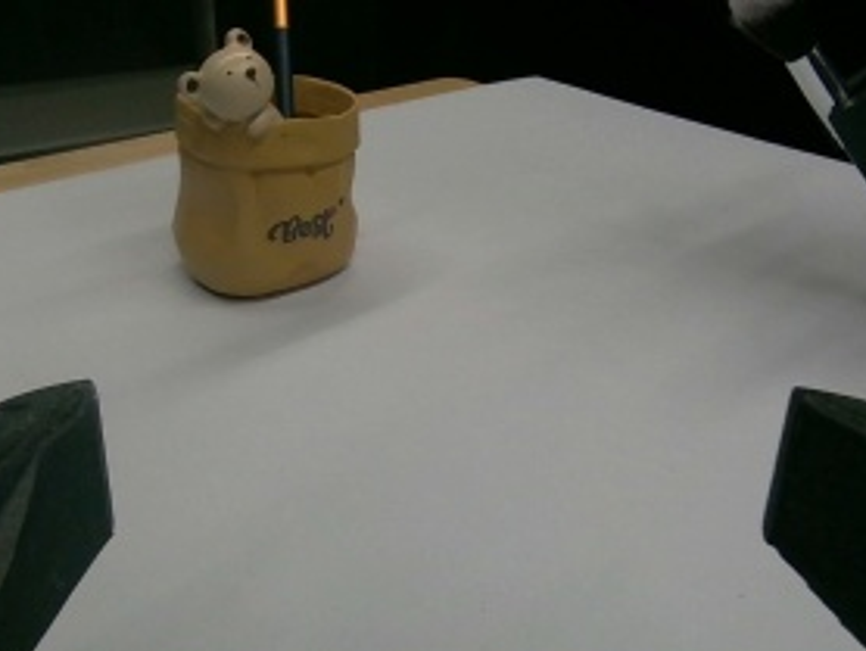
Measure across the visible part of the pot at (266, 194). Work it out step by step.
Real size ≈ 7.3 cm
Edges: (179, 149), (356, 149)
Apparent size = 356 - 179 = 177 px
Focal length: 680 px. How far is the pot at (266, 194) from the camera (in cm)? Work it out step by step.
Depth = focal length × real size / apparent size = 680 × 7.3 / 177 = 28.0 cm
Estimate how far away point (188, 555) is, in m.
0.192
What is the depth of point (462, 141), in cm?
49.8
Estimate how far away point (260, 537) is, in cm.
19.9
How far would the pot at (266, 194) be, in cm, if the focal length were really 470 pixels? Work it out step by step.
Depth = focal length × real size / apparent size = 470 × 7.3 / 177 = 19.4 cm
